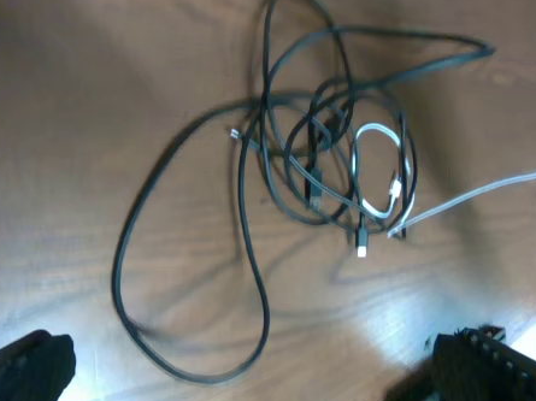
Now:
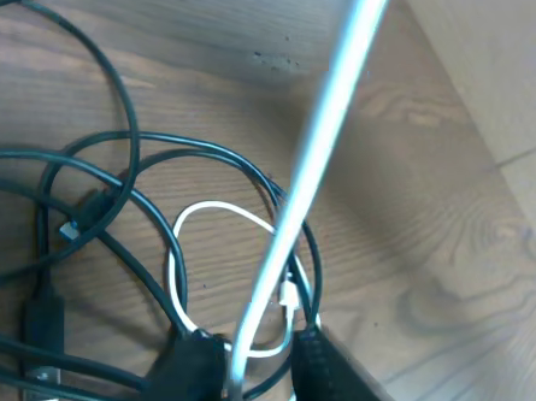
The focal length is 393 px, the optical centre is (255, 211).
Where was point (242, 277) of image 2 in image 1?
[376, 174]
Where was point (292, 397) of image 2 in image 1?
[384, 239]
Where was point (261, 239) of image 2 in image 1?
[387, 155]
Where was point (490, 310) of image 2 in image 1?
[495, 228]
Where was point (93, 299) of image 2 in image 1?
[323, 172]
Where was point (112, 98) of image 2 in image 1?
[337, 61]
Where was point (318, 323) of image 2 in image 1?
[403, 207]
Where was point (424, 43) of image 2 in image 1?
out of view
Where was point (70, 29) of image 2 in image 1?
[325, 14]
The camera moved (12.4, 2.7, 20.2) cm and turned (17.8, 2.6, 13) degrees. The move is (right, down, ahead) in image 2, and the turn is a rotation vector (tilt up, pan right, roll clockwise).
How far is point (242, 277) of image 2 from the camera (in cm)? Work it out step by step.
Same point in image 1: (376, 174)
Lens distortion: small
With the camera's turn undone = (376, 174) rotated by (-17.8, -2.6, -13) degrees = (360, 272)
Shift in x = 360 - 242 = 118 px
Pixels from centre = 360 - 255 = 105 px
Depth = (focal length × move right - pixels from centre × move ahead) / shift = (393 × 12.4 - 105 × 20.2) / 118 = (4873.2 - 2121) / 118 = 2752.2 / 118 = 23.3 cm
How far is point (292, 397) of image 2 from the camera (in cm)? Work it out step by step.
Same point in image 1: (384, 239)
Lens distortion: small
With the camera's turn undone = (384, 239) rotated by (-17.8, -2.6, -13) degrees = (389, 336)
Shift in x = 389 - 292 = 97 px
Pixels from centre = 389 - 255 = 134 px
Depth = (focal length × move right - pixels from centre × move ahead) / shift = (393 × 12.4 - 134 × 20.2) / 97 = (4873.2 - 2706.8) / 97 = 2166.4 / 97 = 22.3 cm
